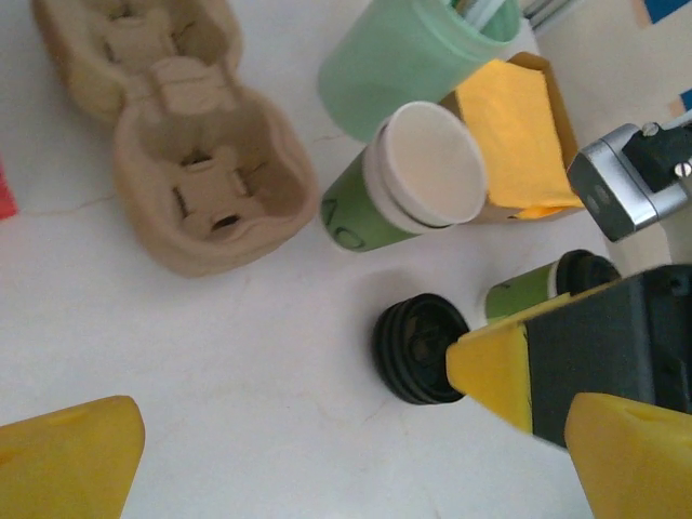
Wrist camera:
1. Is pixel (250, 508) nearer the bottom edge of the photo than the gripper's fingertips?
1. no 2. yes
2
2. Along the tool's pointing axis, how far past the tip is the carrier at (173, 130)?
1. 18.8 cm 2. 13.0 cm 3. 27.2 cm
1
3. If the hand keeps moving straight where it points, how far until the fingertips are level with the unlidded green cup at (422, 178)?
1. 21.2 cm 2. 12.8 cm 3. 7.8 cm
1
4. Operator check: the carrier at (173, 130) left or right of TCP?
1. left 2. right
1
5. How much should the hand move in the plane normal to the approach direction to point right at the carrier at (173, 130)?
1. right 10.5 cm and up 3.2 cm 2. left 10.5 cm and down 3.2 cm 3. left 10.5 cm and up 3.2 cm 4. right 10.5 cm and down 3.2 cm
3
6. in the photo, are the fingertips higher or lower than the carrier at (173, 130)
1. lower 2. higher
1
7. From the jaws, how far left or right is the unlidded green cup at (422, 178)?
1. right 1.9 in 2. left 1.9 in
1
